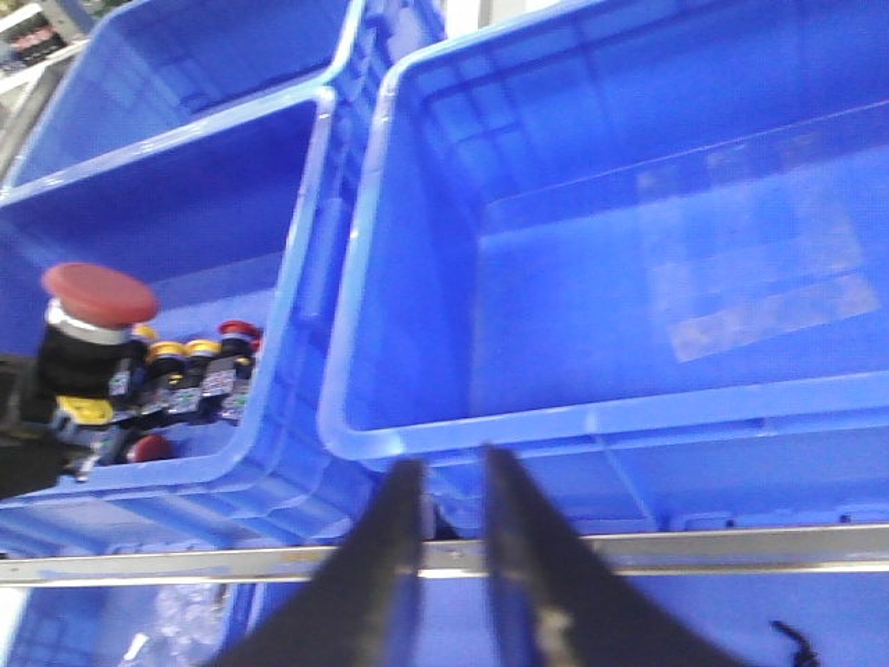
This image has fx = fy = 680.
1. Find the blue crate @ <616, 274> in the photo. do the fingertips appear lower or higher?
lower
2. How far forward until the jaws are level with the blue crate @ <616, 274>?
roughly 16.3in
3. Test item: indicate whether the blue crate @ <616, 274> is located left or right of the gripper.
right
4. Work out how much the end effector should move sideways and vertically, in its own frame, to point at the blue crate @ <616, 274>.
right by 5.1in and down by 3.3in
